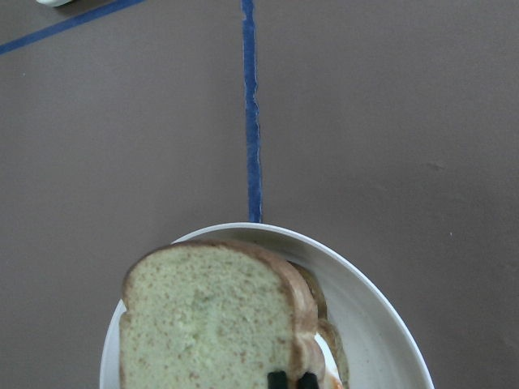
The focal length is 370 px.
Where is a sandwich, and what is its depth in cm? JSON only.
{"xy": [222, 314], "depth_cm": 15.3}
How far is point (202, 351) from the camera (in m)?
0.155
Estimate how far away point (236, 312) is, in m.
0.151
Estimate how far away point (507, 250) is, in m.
0.189
